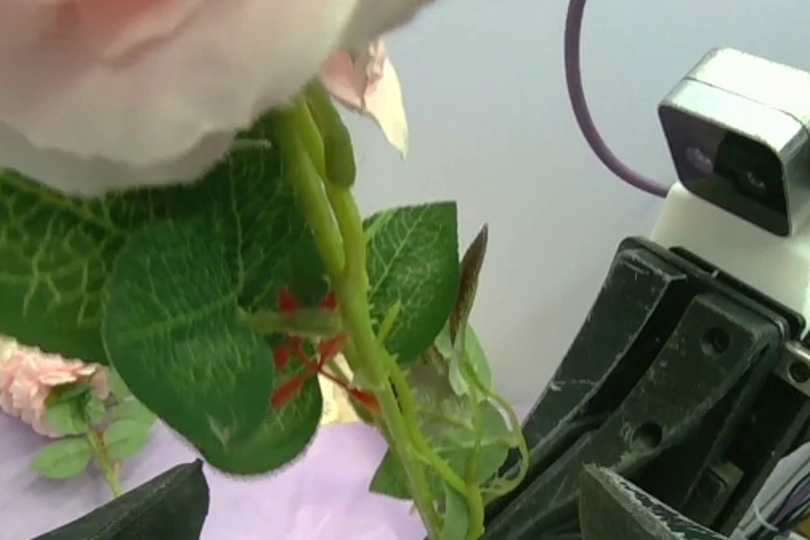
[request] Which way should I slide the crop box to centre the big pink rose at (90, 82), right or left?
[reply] left
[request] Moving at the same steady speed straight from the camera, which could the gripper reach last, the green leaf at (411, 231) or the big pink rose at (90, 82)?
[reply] the green leaf
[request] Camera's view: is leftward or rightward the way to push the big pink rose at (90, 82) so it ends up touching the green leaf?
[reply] rightward
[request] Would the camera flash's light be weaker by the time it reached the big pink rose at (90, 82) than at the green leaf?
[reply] no
